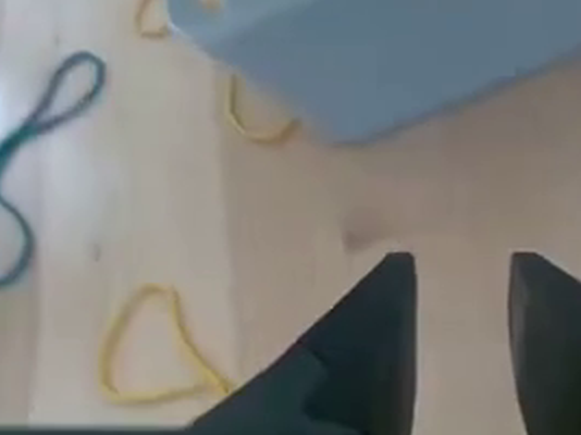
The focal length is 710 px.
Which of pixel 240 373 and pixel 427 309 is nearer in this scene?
pixel 427 309

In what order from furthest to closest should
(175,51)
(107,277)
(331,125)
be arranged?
(175,51), (107,277), (331,125)

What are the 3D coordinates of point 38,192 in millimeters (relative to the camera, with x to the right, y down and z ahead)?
(-114, -12, 347)

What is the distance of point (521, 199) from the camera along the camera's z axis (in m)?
0.22

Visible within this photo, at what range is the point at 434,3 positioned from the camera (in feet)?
0.65

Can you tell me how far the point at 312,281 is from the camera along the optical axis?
0.819 ft

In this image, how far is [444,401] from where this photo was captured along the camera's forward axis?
0.21 metres

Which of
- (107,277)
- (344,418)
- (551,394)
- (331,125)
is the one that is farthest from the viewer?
(107,277)

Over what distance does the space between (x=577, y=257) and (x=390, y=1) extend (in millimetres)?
94

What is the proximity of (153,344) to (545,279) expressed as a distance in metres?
0.20

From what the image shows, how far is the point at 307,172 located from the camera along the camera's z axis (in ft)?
0.89

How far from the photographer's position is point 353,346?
2.91 inches

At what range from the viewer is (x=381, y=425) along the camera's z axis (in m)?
0.07

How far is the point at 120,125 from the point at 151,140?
2.4 cm

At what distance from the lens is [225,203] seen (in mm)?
286

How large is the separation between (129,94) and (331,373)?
0.970ft

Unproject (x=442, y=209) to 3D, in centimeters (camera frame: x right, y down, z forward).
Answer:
(5.2, -0.3, 23.4)

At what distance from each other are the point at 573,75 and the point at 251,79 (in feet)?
0.35

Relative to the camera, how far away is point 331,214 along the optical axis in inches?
10.12

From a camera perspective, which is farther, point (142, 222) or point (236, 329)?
point (142, 222)

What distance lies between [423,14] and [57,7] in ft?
0.90

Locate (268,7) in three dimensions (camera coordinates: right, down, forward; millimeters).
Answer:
(-5, -58, 196)

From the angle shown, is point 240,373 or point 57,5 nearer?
point 240,373
